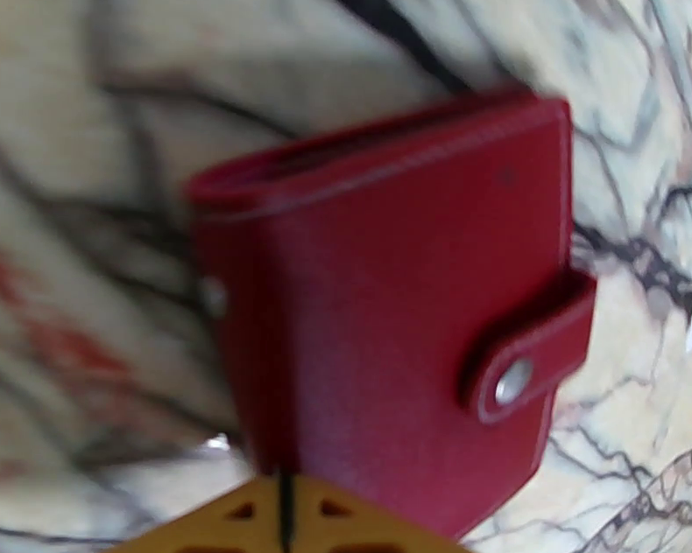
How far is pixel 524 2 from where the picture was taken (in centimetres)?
10.4

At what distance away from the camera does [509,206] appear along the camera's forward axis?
10.1 cm

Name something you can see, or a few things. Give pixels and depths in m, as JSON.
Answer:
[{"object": "card holder", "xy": [391, 290], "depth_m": 0.090}]

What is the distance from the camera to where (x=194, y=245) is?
0.269 ft

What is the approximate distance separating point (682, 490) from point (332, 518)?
1.064ft

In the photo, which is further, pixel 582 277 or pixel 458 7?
pixel 582 277

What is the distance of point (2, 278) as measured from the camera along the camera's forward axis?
74mm

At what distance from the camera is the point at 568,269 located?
0.121m

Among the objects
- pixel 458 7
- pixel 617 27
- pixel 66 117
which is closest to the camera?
pixel 66 117

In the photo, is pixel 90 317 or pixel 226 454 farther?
pixel 226 454

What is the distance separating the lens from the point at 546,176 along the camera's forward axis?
0.106m

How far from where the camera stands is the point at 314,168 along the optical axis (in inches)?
3.11

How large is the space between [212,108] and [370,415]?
0.055 metres

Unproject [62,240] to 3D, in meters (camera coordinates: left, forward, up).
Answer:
(0.040, 0.077, 0.005)

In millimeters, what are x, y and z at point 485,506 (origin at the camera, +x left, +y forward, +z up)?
(-35, 133, -57)

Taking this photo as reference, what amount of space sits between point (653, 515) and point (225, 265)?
0.317 metres

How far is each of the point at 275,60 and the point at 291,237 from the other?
28mm

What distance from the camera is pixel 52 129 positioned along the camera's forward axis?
0.070m
